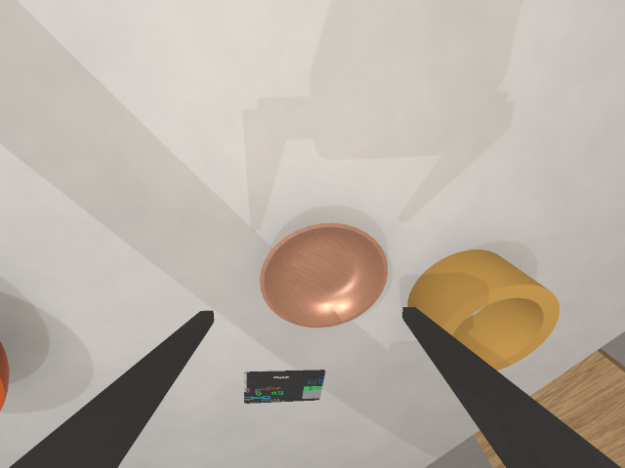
[INFO] more remote of the bowl at pixel (323, 275) and the card at pixel (283, 386): card
[INFO] the spot at (497, 166) depth value (centimetres): 19
[INFO] measured depth of the spot at (575, 171) (centimetres): 20
[INFO] closest to lens, the spot at (408, 240) or the spot at (491, 291): spot at (491, 291)
[INFO] proximity winner the spot at (355, 246) vs the spot at (516, 256): spot at (355, 246)
[INFO] the spot at (294, 222) depth from viewpoint (centimetres): 19
